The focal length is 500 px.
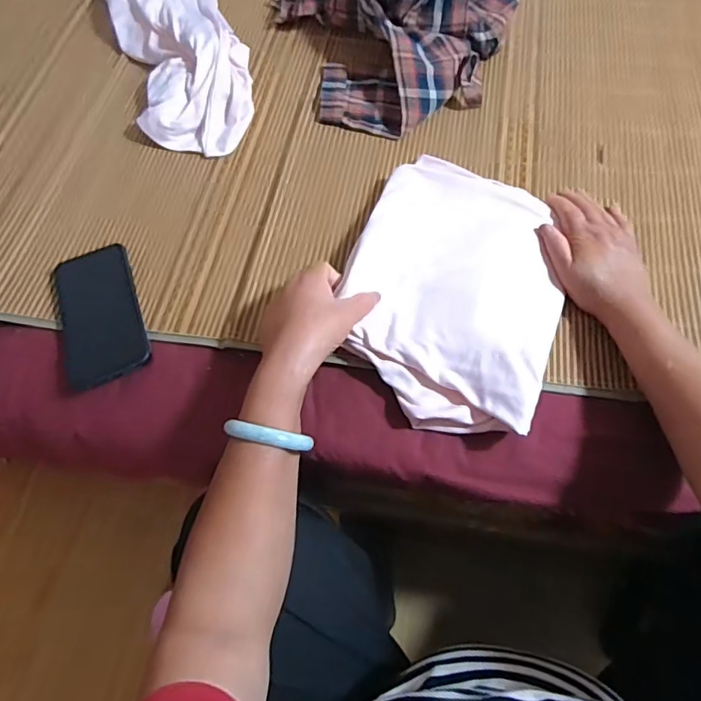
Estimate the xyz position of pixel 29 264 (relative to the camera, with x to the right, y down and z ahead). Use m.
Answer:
(-0.363, -0.100, 0.597)

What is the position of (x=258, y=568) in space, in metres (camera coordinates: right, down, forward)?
(-0.069, 0.167, 0.399)

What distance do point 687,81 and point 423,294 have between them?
1.677 feet

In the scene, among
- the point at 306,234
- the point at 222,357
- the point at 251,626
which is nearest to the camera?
the point at 251,626

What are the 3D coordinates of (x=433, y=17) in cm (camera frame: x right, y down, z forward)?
(11.3, -44.5, 64.5)

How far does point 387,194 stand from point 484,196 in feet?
0.359

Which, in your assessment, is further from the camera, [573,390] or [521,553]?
[521,553]

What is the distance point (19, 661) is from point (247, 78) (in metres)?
0.982

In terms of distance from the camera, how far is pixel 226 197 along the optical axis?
24.05 inches

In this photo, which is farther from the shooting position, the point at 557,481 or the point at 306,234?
the point at 306,234

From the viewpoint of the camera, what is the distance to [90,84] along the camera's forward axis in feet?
2.306

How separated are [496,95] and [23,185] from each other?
23.97 inches

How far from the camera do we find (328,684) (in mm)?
441

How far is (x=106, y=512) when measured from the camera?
3.122 feet

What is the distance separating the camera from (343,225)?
0.582 meters

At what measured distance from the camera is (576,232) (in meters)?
0.508

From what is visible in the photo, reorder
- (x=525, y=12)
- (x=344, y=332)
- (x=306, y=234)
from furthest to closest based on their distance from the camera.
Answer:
(x=525, y=12)
(x=306, y=234)
(x=344, y=332)

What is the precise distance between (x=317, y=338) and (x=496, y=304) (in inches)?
7.40

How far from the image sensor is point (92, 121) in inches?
26.78

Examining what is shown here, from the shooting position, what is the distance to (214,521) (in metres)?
0.402

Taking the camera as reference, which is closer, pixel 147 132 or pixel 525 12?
pixel 147 132

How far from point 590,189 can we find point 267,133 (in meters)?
0.409

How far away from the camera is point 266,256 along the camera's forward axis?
56.8cm
